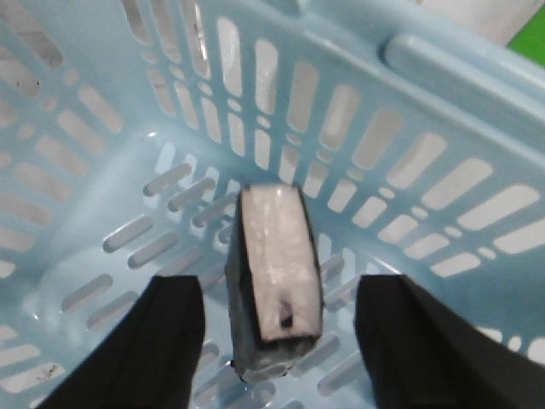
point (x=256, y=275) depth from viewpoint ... 10 cm.
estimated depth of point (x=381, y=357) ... 9 cm.
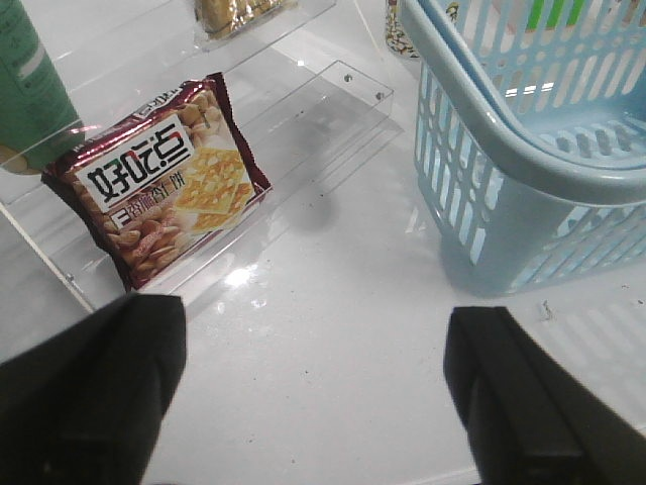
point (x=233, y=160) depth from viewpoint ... 41 cm.
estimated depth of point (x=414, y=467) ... 33 cm.
